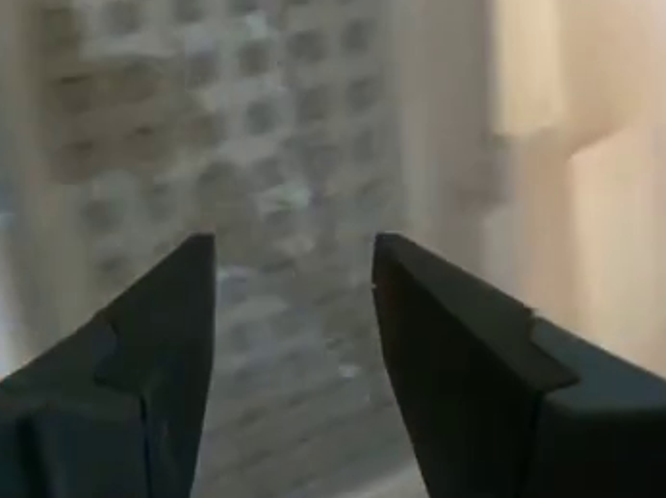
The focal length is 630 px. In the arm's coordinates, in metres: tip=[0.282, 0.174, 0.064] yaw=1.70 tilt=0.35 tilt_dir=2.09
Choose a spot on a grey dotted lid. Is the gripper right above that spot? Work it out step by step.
Grey dotted lid: pixel (230, 85)
Going straight down, the gripper lands at: (188, 168)
Offset right in the image: about 0.013 m
Offset up in the image: about 0.024 m
Image right, in the arm's axes = (cos(yaw), sin(yaw)) = (cos(1.70), sin(1.70)) = (-0.129, 0.992)
Image up, in the arm's axes = (-sin(yaw), cos(yaw)) = (-0.992, -0.129)
Move = offset right * image right + offset up * image up = 0.013 * (-0.129, 0.992) + 0.024 * (-0.992, -0.129) = (-0.025, 0.010) m
New position = tip + move = (0.282, 0.174) + (-0.025, 0.010) = (0.257, 0.184) m
Length of the move = sqrt((-0.025)^2 + 0.010^2) = 0.027 m
Lined up (within 0.02 m)? 0.027 >= 0.02, so no
